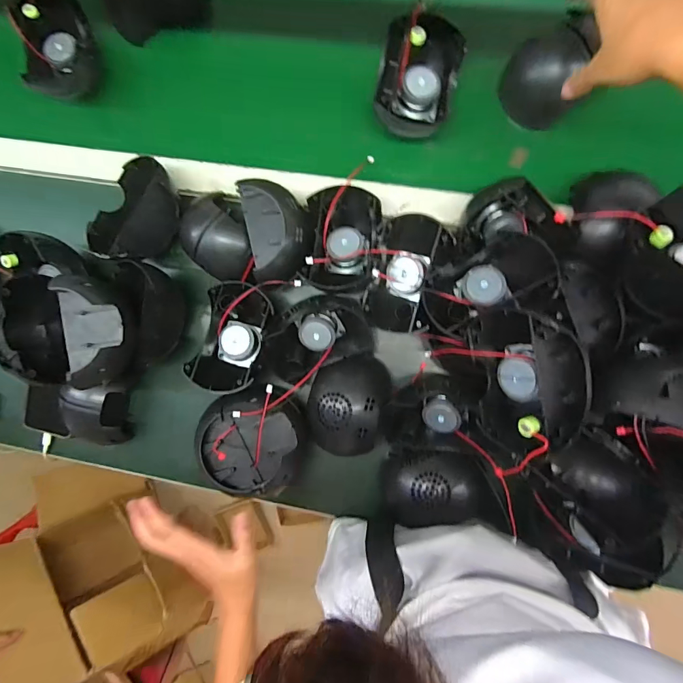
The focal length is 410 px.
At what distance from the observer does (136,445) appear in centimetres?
57.7

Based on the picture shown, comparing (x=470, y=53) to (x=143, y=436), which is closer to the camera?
(x=470, y=53)

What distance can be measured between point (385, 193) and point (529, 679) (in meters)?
0.468

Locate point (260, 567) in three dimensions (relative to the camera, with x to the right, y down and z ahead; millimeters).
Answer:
(-252, 702, 1253)

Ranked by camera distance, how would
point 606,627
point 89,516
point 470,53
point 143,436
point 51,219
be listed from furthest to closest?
point 89,516
point 51,219
point 143,436
point 470,53
point 606,627

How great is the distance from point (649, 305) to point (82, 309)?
23.47 inches

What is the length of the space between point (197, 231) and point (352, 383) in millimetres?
264

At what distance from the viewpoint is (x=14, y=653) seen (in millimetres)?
775

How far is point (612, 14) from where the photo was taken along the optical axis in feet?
0.947

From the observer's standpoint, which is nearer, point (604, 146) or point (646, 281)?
point (646, 281)

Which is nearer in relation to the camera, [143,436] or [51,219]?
[143,436]

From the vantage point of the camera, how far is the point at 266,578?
1.249 meters

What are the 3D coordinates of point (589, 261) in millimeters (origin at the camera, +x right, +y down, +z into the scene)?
(260, -84, 429)

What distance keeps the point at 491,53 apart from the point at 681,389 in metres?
0.423

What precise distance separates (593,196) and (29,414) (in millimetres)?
773

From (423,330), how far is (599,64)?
26.4cm

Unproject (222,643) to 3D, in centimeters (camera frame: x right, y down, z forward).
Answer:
(-11.4, 29.0, 38.7)

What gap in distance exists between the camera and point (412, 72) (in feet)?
1.530

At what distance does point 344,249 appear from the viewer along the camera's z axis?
0.479 metres

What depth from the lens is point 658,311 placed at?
40.4 cm

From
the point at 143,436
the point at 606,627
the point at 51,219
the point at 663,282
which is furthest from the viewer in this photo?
the point at 51,219

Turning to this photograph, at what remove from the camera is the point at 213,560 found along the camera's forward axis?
1.293ft

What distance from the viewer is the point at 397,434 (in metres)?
0.489
